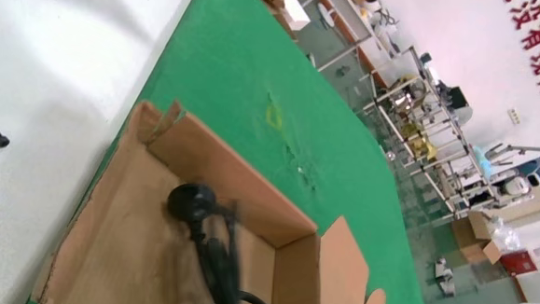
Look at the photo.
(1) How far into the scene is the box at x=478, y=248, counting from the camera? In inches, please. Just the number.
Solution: 183.4
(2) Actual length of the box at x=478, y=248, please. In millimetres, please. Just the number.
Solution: 597
